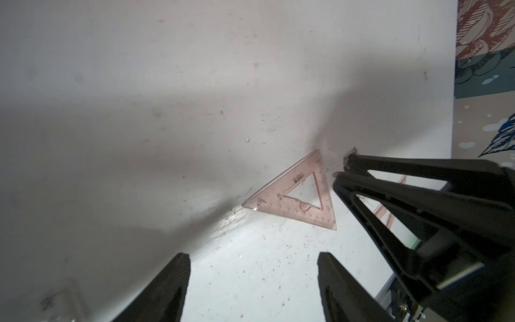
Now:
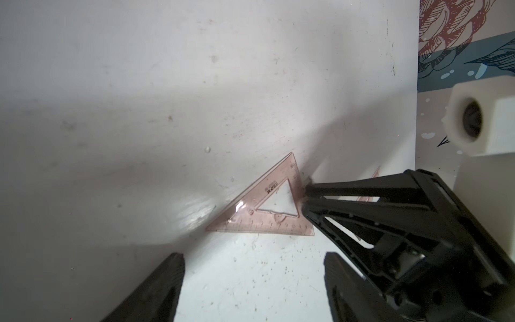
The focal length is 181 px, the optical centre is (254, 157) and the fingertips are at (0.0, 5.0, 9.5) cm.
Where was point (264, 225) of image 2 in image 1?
[290, 211]
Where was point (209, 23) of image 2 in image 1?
[253, 36]
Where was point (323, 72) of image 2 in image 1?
[350, 76]
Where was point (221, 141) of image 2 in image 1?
[258, 133]
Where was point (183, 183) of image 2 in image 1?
[228, 165]
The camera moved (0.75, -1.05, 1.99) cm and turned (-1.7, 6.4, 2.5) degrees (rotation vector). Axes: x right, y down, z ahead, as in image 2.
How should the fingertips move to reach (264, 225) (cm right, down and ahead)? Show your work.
In image 1: (290, 211)
Lens distortion: small
Corrected for the turn = (290, 211) rotated by (1.7, -6.4, -2.5) degrees = (271, 203)
Parallax in y = 203 - 225 = -22 px
Pixels from centre = 203 - 157 = 46 px
Depth = (focal length * move down - pixels from centre * move ahead) / parallax = (181 * (-1.05) - 46 * 1.99) / (-22) = (-190.05 - 91.54) / (-22) = -281.59 / (-22) = 12.8 cm
Right of the camera ~ 0.7 cm
Down from the camera ~ 4.5 cm
Offset = (right, down, depth) - fingertips = (0.7, 4.5, 12.8) - (0.0, 5.0, 9.5) = (0.7, -0.5, 3.3) cm
Would closing now pinch that exact spot? no
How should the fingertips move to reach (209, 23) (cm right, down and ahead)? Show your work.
In image 1: (253, 36)
Lens distortion: small
Corrected for the turn = (253, 36) rotated by (1.7, -6.4, -2.5) degrees = (227, 28)
Parallax in x = 227 - 209 = 18 px
Pixels from centre = 227 - 254 = -27 px
Depth = (focal length * move right - pixels from centre * move ahead) / parallax = (181 * 0.75 - (-27) * 1.99) / 18 = (135.75 - (-53.73)) / 18 = 189.48 / 18 = 10.5 cm
Right of the camera ~ -2.7 cm
Down from the camera ~ -7.3 cm
Offset = (right, down, depth) - fingertips = (-2.7, -7.3, 10.5) - (0.0, 5.0, 9.5) = (-2.7, -12.3, 1.0) cm
Would closing now pinch that exact spot? no
